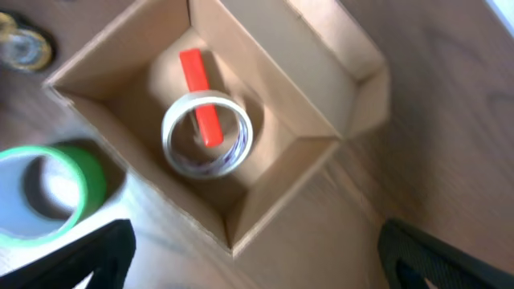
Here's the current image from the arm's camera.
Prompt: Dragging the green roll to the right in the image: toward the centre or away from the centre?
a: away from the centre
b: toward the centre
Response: b

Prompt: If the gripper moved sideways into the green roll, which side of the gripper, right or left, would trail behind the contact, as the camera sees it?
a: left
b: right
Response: b

